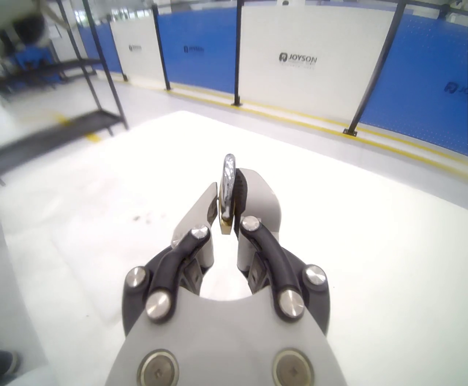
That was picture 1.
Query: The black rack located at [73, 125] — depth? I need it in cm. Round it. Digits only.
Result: 106
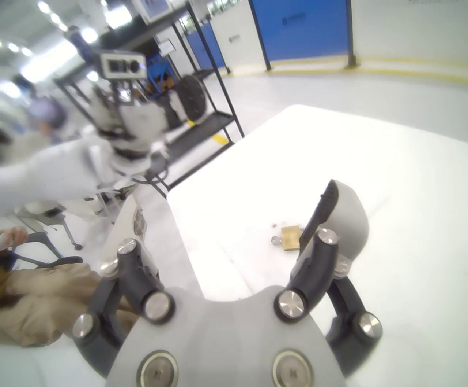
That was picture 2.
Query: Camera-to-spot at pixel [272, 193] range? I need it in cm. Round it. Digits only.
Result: 42
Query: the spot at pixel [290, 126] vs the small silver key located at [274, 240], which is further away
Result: spot at pixel [290, 126]
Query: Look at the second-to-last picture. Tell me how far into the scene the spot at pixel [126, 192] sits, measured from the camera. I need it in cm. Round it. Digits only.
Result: 35
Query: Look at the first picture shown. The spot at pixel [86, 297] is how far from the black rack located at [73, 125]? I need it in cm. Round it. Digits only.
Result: 127
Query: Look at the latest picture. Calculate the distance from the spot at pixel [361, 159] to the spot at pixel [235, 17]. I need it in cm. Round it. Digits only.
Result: 372
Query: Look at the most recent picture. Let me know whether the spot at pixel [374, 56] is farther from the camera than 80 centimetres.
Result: Yes.
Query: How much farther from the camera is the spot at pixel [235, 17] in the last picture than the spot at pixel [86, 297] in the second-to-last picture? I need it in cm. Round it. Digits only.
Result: 260
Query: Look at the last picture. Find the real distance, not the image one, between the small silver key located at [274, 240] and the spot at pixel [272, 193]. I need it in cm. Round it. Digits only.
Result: 12
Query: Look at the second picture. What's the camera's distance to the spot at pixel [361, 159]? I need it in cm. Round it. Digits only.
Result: 37
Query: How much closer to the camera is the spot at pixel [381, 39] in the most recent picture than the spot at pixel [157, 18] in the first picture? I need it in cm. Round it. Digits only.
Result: 91
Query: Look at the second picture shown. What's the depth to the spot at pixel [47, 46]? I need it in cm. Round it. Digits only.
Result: 297
